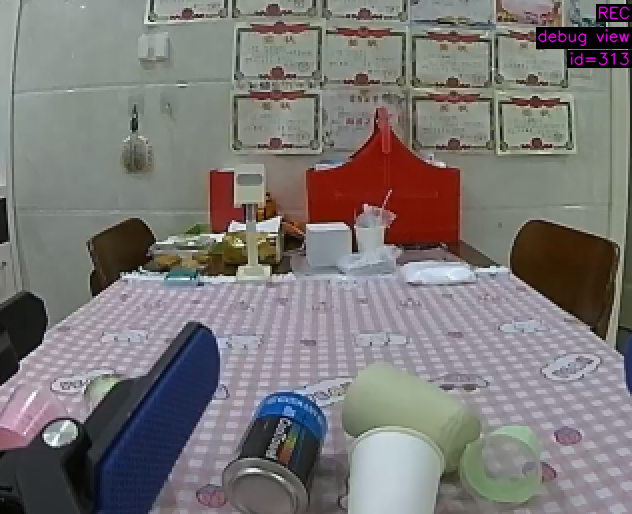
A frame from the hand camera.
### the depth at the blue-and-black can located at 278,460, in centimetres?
34.5 centimetres

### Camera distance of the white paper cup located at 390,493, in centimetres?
31.3 centimetres

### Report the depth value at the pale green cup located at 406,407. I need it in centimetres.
40.9 centimetres

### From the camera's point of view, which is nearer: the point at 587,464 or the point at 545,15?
the point at 587,464

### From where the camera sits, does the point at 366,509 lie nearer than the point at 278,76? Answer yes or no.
yes

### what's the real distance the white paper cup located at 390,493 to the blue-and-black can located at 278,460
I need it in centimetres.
8.1 centimetres

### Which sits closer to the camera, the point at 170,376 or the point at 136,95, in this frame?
the point at 170,376

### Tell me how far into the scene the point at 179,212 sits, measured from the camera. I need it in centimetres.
156.9 centimetres

